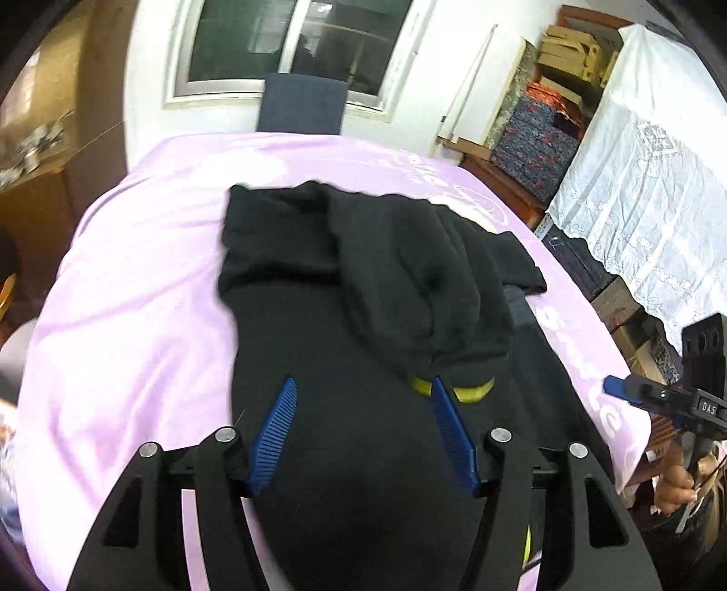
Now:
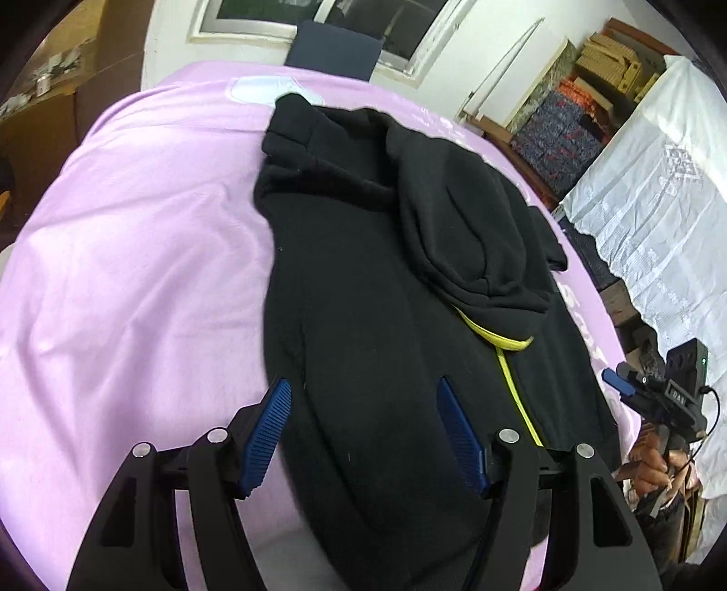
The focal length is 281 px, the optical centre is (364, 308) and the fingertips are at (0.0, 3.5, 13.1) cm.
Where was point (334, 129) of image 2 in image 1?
[280, 212]
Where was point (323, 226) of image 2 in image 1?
[276, 313]
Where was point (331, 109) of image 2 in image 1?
[276, 190]
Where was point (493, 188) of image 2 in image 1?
[441, 236]
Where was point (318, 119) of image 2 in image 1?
[263, 207]
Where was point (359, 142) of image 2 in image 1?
[308, 217]
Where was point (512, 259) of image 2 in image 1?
[462, 311]
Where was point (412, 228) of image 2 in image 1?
[354, 305]
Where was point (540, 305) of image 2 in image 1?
[497, 350]
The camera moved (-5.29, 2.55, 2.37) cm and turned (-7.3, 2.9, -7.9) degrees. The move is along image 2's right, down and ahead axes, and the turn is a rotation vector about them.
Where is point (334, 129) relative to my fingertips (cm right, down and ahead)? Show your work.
Match in image 1: (280, 212)
Lens distortion: large, but it mostly cancels out here
Corrected for the turn = (280, 212) rotated by (7.3, -2.9, 7.9) degrees = (277, 155)
Disparity in x = 277 - 334 = -57 px
Pixels from centre = 277 - 364 = -87 px
Depth = (focal length × move right - pixels from centre × move ahead) / disparity = (281 × (-5.29) - (-87) × 2.37) / (-57) = (-1486.49 - (-206.19)) / (-57) = -1280.3 / (-57) = 22.5 cm
Right of the camera ≈ -2.9 cm
Down from the camera ≈ -17.0 cm
Offset = (right, down, depth) - fingertips = (-2.9, -17.0, 22.5) - (0.0, 3.5, 13.1) = (-2.9, -20.5, 9.4) cm
Between the fingers? no
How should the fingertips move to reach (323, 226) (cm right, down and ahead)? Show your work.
Match in image 1: (276, 313)
Lens distortion: small
Corrected for the turn = (276, 313) rotated by (7.3, -2.9, 7.9) degrees = (262, 263)
Disparity in x = 262 - 323 = -61 px
Pixels from centre = 262 - 364 = -102 px
Depth = (focal length × move right - pixels from centre × move ahead) / disparity = (281 × (-5.29) - (-102) × 2.37) / (-61) = (-1486.49 - (-241.74)) / (-61) = -1244.75 / (-61) = 20.4 cm
Right of the camera ≈ -3.1 cm
Down from the camera ≈ -6.3 cm
Offset = (right, down, depth) - fingertips = (-3.1, -6.3, 20.4) - (0.0, 3.5, 13.1) = (-3.1, -9.8, 7.3) cm
Between the fingers? no
